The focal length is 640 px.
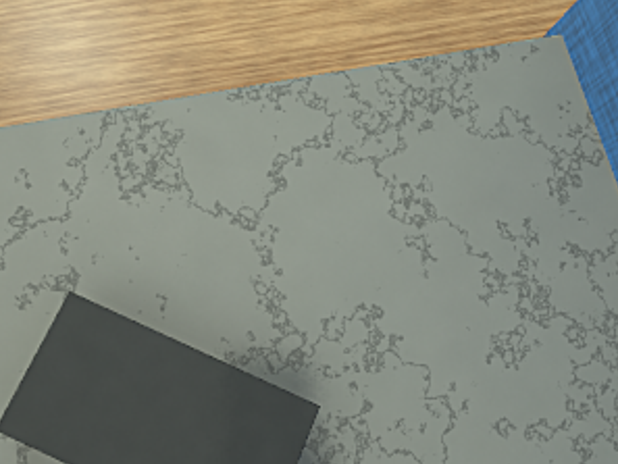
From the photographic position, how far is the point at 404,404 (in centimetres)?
42.3

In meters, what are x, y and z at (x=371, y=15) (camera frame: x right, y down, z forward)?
(0.119, -0.414, 1.215)

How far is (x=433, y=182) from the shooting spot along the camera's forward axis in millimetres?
460

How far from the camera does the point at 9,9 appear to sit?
44.18 inches

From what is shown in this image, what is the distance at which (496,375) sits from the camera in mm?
436

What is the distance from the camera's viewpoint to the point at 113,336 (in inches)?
15.00

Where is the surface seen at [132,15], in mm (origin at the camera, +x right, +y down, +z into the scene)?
(-326, -400, 1151)

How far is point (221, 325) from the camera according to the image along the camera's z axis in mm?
418

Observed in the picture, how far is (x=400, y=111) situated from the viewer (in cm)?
46.9

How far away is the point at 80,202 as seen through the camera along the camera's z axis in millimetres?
423

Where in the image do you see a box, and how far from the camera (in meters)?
[157,415], 0.375 meters
